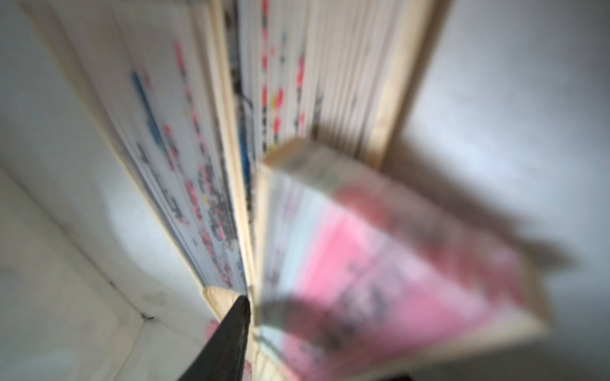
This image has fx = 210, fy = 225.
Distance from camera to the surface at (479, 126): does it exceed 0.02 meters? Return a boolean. true
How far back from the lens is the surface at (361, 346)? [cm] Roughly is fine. I'd say 7 centimeters.
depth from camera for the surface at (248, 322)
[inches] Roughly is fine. Around 4 inches.
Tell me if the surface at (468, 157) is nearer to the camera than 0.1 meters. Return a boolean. true
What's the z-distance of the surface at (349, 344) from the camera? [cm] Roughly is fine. I'd say 7 centimeters.
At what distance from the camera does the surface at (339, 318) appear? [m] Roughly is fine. The depth is 0.07 meters.
